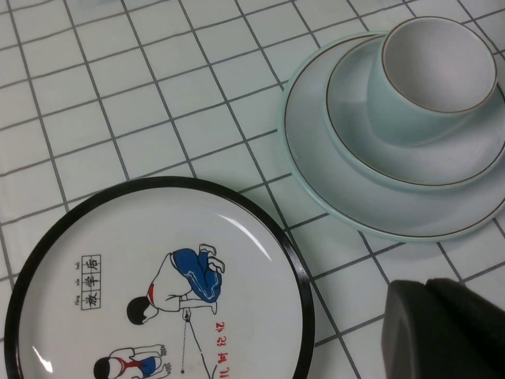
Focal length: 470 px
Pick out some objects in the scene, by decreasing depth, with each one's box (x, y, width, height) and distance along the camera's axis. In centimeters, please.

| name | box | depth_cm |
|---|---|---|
| light green cup | [367, 17, 130, 128] | 32.7 |
| white plate with black rim | [4, 177, 311, 202] | 32.0 |

